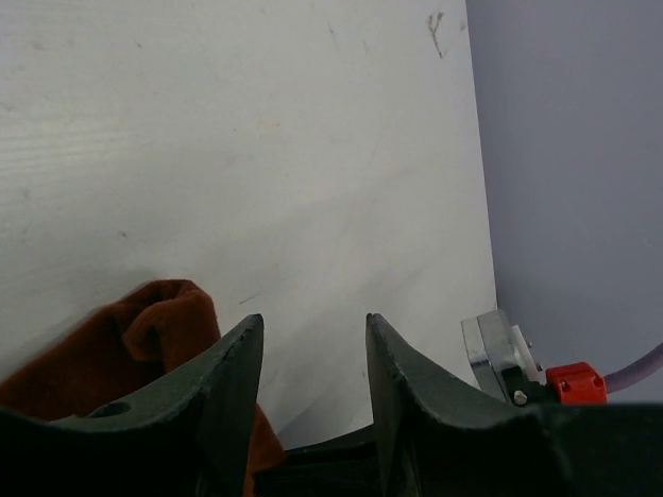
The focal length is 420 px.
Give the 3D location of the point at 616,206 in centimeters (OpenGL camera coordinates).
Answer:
(35.0, 5.1, -49.7)

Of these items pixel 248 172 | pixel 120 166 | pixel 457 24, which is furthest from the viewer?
pixel 457 24

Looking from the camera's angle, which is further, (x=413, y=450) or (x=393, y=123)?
(x=393, y=123)

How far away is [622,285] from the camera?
52.4 centimetres

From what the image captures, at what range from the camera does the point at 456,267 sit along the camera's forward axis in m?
0.48

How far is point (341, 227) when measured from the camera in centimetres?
32.3

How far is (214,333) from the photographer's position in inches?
7.66

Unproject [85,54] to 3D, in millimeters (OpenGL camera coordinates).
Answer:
(-110, 87, -185)

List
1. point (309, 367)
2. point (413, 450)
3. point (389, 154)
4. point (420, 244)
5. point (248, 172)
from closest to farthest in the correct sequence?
point (413, 450)
point (248, 172)
point (309, 367)
point (389, 154)
point (420, 244)

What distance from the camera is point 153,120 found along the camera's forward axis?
8.25 inches

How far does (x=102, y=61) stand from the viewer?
0.19 metres

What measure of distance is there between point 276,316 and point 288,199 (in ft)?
0.26

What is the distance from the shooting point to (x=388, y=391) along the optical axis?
0.297 ft

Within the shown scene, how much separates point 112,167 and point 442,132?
0.35m

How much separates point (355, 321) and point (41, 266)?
0.22 meters

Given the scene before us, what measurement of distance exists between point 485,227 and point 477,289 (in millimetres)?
83

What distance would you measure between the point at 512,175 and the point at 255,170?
0.42m

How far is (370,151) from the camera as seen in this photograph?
348 millimetres

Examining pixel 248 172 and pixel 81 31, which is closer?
pixel 81 31

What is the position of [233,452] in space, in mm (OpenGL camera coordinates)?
(-23, -48, -96)

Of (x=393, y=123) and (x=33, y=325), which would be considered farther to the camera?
(x=393, y=123)

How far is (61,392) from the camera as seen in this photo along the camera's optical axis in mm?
175

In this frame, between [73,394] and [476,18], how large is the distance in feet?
1.87
